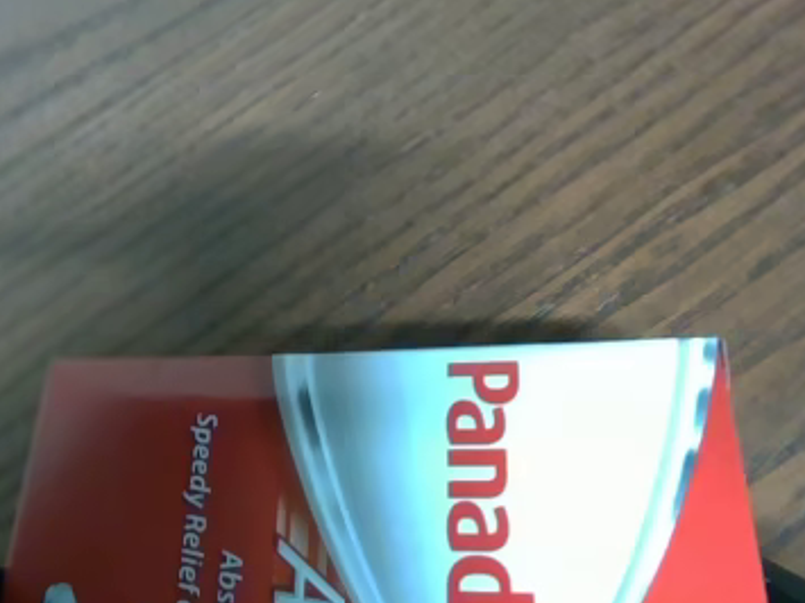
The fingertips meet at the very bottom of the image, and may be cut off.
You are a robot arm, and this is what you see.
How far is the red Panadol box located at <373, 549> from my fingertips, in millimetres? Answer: 19
